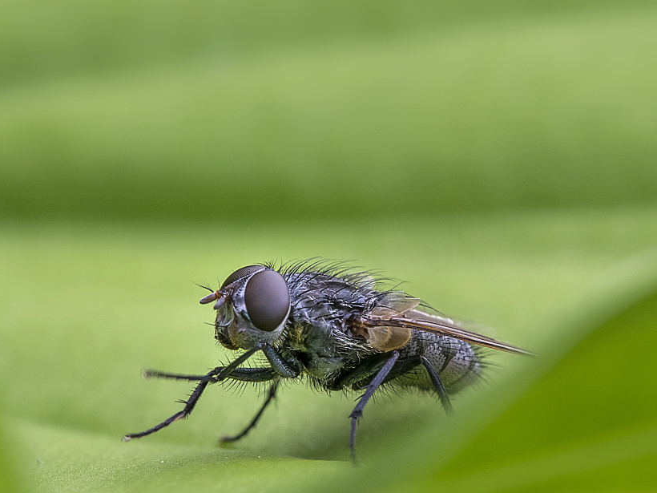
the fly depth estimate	3.1 centimetres
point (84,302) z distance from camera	3.4 centimetres
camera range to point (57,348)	3.3 centimetres
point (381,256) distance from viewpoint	3.6 centimetres
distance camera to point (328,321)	3.1 centimetres
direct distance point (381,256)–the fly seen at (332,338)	0.6 centimetres
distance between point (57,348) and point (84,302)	0.2 centimetres
